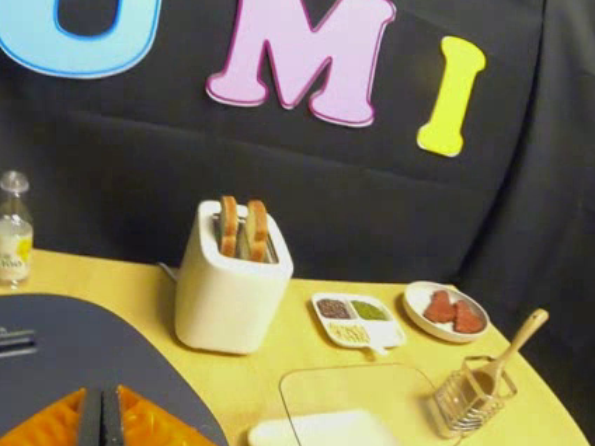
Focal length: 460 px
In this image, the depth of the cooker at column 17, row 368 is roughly 228 millimeters.
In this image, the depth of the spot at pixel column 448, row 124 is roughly 980 millimeters.
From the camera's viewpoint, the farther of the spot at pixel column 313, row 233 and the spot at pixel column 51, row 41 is the spot at pixel column 313, row 233.
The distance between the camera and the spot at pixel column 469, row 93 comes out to 977 millimeters.
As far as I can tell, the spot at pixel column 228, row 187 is 825 millimeters from the camera.
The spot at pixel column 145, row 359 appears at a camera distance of 288 millimeters.
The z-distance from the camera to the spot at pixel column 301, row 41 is 766 millimeters.
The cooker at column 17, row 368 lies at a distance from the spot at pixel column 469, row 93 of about 1051 millimeters.
